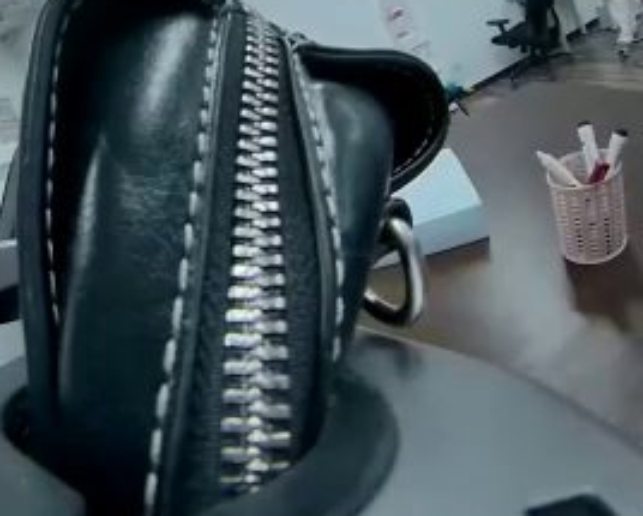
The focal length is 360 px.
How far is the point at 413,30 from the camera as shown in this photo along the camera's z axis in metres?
3.29

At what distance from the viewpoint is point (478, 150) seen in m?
0.81

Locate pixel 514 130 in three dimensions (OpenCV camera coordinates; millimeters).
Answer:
(446, -246, 809)

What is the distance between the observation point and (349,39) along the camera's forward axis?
330.1 centimetres

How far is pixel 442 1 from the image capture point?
10.413 ft

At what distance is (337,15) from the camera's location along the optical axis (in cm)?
318.8

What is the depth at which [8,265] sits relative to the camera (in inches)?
5.77

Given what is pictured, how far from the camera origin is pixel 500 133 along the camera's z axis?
2.749 ft

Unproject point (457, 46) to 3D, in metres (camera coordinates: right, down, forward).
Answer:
(1.498, -1.941, 3.378)

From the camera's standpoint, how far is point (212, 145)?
0.213ft

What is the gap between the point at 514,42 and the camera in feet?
9.88
